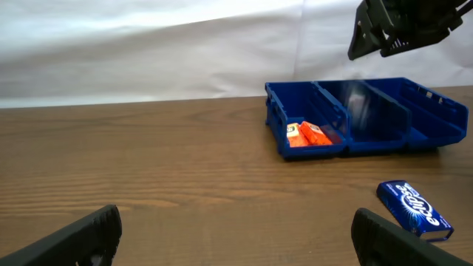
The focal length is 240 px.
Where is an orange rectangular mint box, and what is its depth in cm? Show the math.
Location: (318, 139)
Edge pixels: (303, 122), (322, 144)
Span in pixels = √((322 − 303)² + (144 − 122)²) = 29 px
Physical span ≈ 4.8 cm
Depth = focal length × physical span / span in pixels = 240 × 4.8 / 29 = 39.7 cm
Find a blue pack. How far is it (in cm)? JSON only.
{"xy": [419, 219], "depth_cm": 26.3}
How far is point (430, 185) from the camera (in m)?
0.344
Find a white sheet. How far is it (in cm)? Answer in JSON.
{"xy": [92, 52], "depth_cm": 52.9}
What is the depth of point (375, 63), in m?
0.583
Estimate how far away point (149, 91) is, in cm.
58.5
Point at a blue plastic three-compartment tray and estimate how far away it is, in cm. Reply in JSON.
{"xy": [417, 119], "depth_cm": 44.0}
